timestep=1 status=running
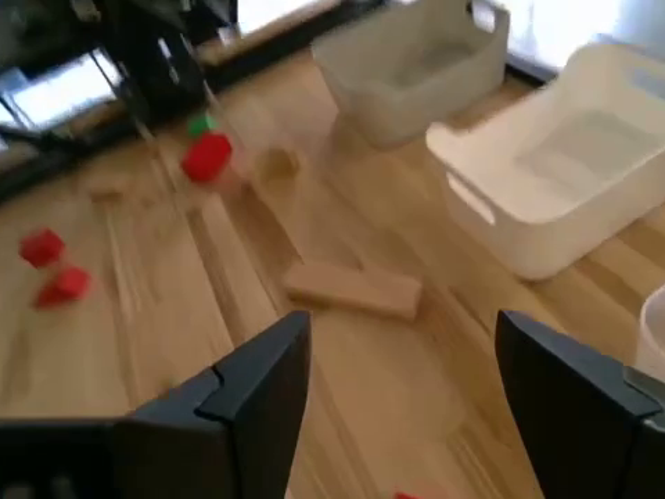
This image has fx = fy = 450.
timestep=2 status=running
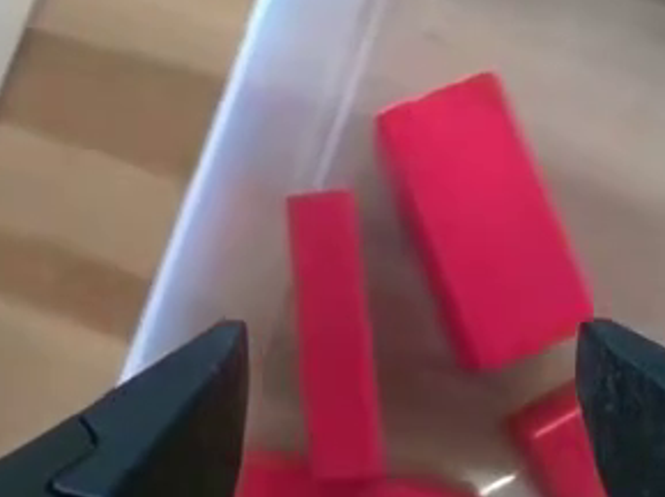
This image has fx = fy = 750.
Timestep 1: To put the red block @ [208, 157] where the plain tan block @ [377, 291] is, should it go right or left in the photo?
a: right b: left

a

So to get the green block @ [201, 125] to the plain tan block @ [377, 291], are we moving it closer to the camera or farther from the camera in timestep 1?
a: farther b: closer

b

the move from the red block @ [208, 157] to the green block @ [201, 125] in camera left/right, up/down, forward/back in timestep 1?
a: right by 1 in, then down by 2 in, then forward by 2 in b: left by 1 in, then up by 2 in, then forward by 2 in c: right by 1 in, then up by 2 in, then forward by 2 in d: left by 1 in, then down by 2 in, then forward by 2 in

b

